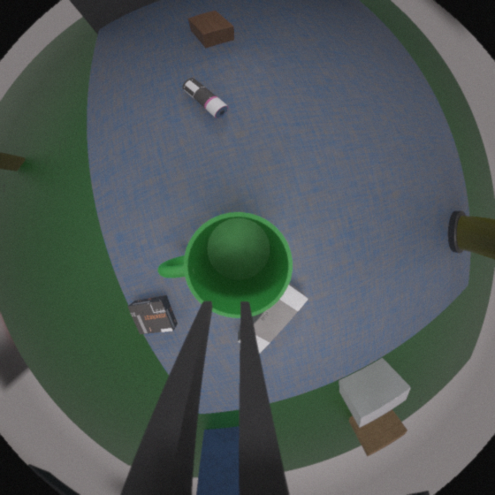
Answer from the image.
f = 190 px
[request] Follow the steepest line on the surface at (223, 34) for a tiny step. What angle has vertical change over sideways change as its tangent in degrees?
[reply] 89°
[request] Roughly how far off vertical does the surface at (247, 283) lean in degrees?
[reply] 1°
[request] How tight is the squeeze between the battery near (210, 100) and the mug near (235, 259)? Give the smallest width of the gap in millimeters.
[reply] 123 mm
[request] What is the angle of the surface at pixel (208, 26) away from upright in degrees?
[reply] 89°
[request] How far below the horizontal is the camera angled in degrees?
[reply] 82°
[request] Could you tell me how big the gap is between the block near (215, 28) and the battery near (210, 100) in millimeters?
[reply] 85 mm
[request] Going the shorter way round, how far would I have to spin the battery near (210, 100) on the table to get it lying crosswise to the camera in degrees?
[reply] 49°
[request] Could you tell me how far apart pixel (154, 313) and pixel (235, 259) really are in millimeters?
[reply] 122 mm
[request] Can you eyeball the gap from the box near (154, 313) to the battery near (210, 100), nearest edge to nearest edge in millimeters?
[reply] 227 mm
